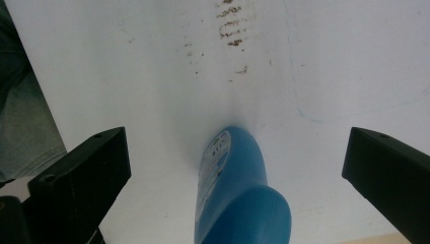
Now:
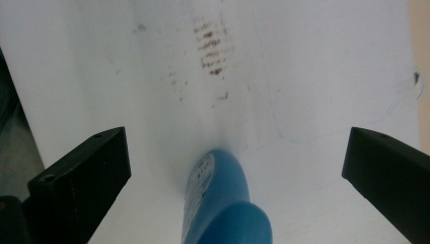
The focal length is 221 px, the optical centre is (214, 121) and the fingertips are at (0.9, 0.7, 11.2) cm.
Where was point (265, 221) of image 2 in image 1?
[284, 208]
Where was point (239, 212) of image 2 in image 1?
[258, 198]
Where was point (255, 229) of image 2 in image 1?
[273, 216]
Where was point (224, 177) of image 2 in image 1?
[241, 158]
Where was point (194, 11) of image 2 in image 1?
out of view
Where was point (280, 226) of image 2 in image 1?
[294, 205]
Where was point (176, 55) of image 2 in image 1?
[193, 23]
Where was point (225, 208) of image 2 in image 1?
[243, 193]
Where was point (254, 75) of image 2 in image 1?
[276, 48]
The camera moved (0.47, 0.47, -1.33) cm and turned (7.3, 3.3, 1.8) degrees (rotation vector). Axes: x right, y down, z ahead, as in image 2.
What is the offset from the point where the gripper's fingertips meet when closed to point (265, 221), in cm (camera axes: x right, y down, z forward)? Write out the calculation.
In image 1: (284, 208)
Lens distortion: small
With the camera's turn undone = (284, 208) rotated by (-7.3, -3.3, -1.8) degrees = (277, 238)
Shift in y = 238 - 221 = 17 px
Pixels from centre = 238 - 121 = 117 px
Depth = (focal length * move down - pixels from centre * move ahead) / shift = (221 * 0.47 - 117 * (-1.33)) / 17 = (103.87 - (-155.61)) / 17 = 259.48 / 17 = 15.3 cm
Right of the camera = (x - centre x) * depth / focal length = (265 - 214) * 15.3 / 221 = 3.5 cm
Down from the camera = (y - centre y) * depth / focal length = (221 - 121) * 15.3 / 221 = 6.9 cm
From the fingertips = (right, down, depth) - fingertips = (3.5, 6.9, 15.3) - (0.9, 0.7, 11.2) = (2.6, 6.2, 4.1) cm
Between the fingers? no
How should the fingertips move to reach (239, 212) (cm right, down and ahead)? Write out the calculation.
In image 1: (258, 198)
Lens distortion: small
With the camera's turn undone = (258, 198) rotated by (-7.3, -3.3, -1.8) degrees = (250, 229)
Shift in y = 229 - 212 = 17 px
Pixels from centre = 229 - 121 = 108 px
Depth = (focal length * move down - pixels from centre * move ahead) / shift = (221 * 0.47 - 108 * (-1.33)) / 17 = (103.87 - (-143.64)) / 17 = 247.51 / 17 = 14.6 cm
Right of the camera = (x - centre x) * depth / focal length = (239 - 214) * 14.6 / 221 = 1.7 cm
Down from the camera = (y - centre y) * depth / focal length = (212 - 121) * 14.6 / 221 = 6.0 cm
From the fingertips = (right, down, depth) - fingertips = (1.7, 6.0, 14.6) - (0.9, 0.7, 11.2) = (0.8, 5.3, 3.4) cm
Between the fingers? no
